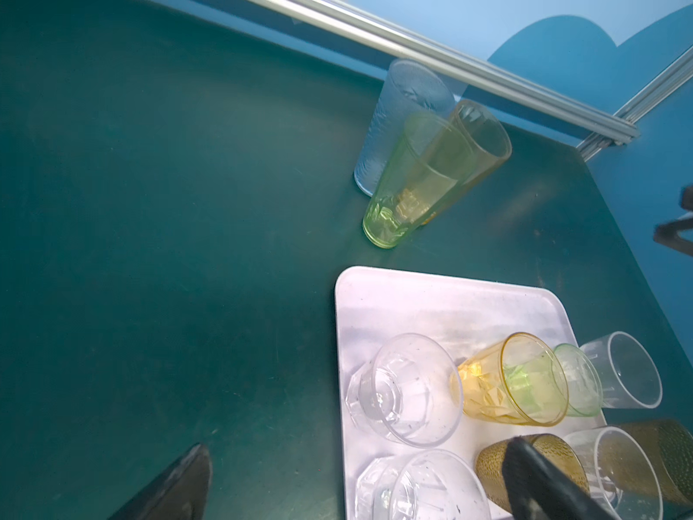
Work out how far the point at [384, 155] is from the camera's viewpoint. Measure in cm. ~36.4 centimetres
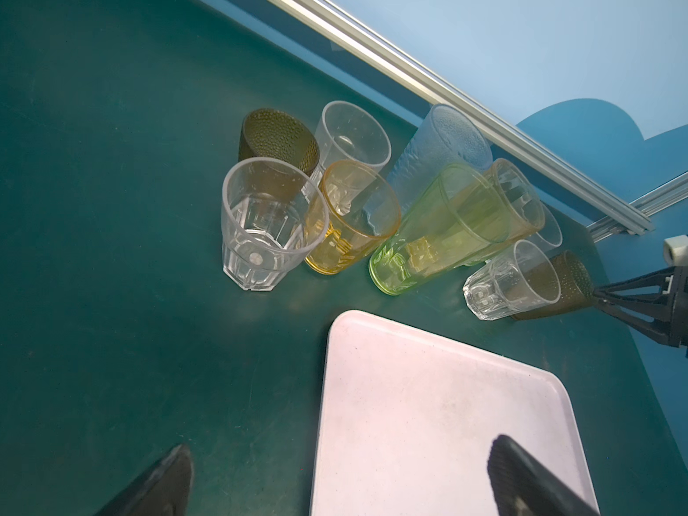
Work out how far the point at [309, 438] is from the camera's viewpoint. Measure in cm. ~24.1 centimetres
